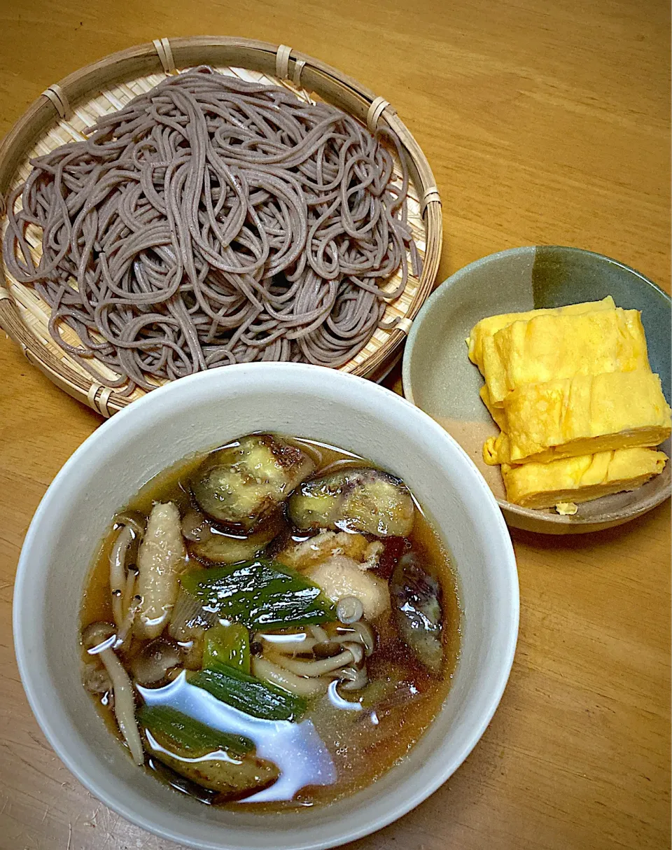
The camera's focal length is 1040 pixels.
Camera-to-browned eggplant slice @ <418, 611> range? Answer: The depth is 33.2 cm.
Camera-to-rolled omelette @ <563, 349> range? Answer: The depth is 39.4 cm.
Camera-to-chicken piece @ <158, 569> range? Answer: The depth is 33.3 cm.
Camera-to-sliced eggplant @ <354, 503> range? Answer: The depth is 34.4 cm.
Camera-to-spot at <402, 654> range? Answer: The depth is 33.3 cm.
